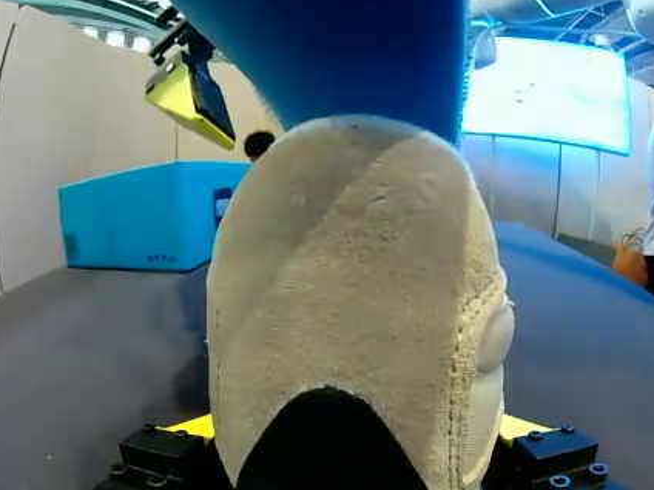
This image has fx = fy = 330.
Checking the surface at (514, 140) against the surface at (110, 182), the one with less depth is the surface at (110, 182).
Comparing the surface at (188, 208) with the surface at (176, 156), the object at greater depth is the surface at (176, 156).
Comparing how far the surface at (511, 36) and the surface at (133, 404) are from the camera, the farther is the surface at (511, 36).
